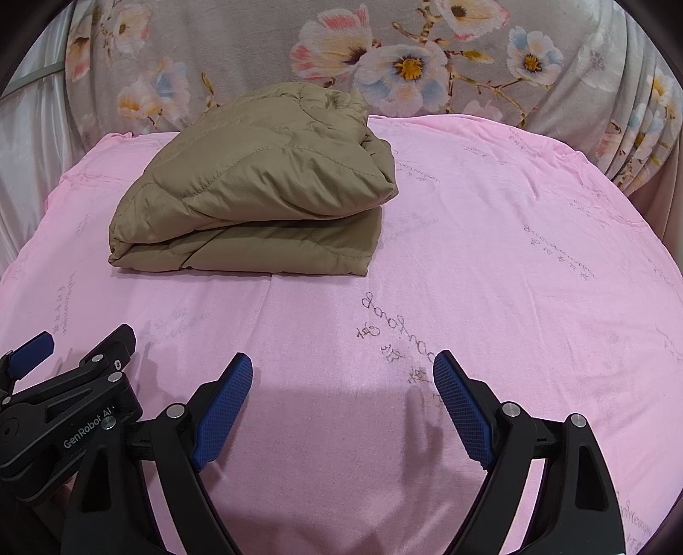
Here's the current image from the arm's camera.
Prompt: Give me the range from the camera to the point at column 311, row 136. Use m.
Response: approx. 0.163m

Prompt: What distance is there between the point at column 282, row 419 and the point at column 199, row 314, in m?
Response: approx. 0.094m

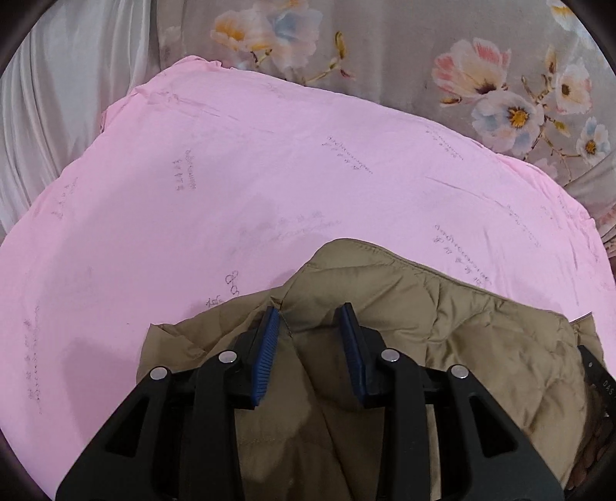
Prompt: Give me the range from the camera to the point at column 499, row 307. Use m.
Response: approx. 0.137m

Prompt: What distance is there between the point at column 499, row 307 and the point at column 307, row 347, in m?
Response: approx. 0.153m

